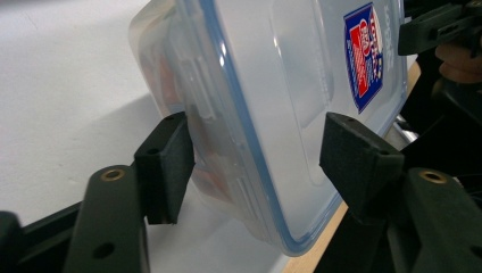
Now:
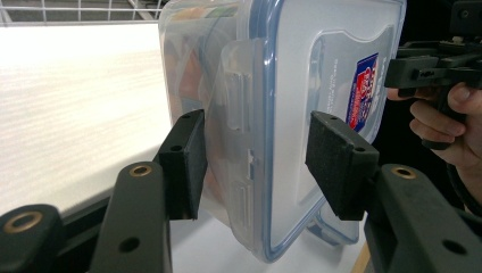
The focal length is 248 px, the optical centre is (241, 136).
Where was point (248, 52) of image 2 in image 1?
moved
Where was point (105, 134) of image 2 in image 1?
out of view
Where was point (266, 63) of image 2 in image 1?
moved
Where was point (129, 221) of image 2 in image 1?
on the gripper
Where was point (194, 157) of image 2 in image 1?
on the gripper
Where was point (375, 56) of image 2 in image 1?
moved
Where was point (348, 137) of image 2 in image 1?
on the gripper
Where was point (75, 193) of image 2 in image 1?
out of view
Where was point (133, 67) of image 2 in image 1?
out of view
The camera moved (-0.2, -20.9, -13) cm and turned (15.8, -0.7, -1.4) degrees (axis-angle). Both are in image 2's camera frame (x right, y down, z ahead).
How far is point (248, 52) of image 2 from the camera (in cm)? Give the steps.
Same point in image 1: it moved, so can't triangulate
Depth by eye ~ 9.7 cm
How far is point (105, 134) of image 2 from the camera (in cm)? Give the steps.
Same point in image 1: out of view, so can't triangulate
Depth by eye ~ 37.1 cm
